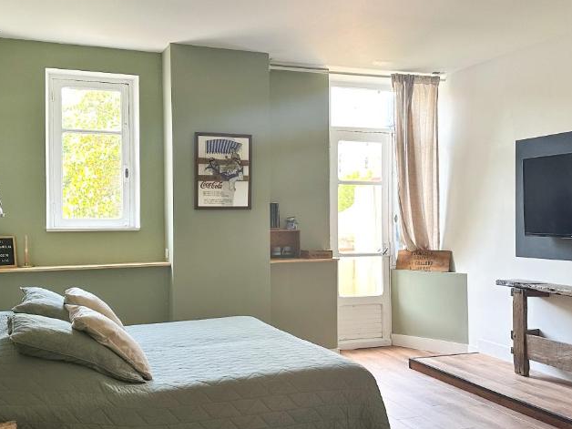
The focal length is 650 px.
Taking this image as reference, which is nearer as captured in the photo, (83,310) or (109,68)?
(83,310)

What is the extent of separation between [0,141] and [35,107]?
386mm

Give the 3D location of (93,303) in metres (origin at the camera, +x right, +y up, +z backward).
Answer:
(-1.07, -0.50, -3.68)

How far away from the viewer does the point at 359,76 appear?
6.48m

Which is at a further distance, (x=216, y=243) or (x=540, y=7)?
(x=216, y=243)

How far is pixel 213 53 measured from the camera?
5.47m

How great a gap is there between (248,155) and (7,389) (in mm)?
3262

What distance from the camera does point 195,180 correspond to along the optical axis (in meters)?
5.41

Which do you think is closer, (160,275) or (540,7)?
(540,7)

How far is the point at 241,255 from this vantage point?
5565mm

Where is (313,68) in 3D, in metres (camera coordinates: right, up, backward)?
(0.27, 1.39, -6.22)

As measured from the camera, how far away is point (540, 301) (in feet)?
17.2

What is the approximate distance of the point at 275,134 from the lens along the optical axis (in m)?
6.19

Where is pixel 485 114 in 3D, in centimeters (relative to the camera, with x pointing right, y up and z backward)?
(184, 92, -593)

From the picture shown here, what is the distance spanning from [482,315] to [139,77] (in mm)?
3706

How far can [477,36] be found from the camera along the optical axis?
5080 millimetres

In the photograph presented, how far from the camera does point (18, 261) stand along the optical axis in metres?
5.17

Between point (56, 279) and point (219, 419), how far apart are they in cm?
276

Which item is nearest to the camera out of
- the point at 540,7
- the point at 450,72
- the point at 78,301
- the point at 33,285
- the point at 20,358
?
the point at 20,358

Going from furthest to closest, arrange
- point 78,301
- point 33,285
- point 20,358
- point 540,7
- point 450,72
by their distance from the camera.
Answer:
point 450,72 → point 33,285 → point 540,7 → point 78,301 → point 20,358

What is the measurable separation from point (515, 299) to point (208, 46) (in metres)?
3.22

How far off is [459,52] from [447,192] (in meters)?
1.47

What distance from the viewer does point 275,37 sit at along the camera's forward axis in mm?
5171
